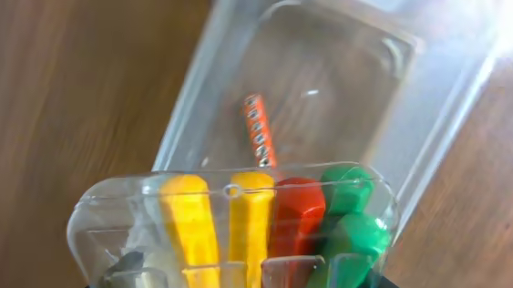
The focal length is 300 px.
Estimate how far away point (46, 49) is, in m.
0.323
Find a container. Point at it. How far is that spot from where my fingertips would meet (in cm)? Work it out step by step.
Where the fingertips would meet: pixel (241, 268), depth ≈ 9.5 cm
Container: pixel (366, 68), depth ≈ 29.4 cm
Ahead = object depth − fingertip depth = 29.4 − 9.5 = 19.9 cm
Right of the fingertips ≈ 12.3 cm
Down from the fingertips ≈ -12.9 cm
Distance = √(ahead² + right² + down²) = √(19.9² + 12.3² + (-12.9)²) = 26.7 cm
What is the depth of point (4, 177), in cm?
35.2
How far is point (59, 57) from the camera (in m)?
0.323
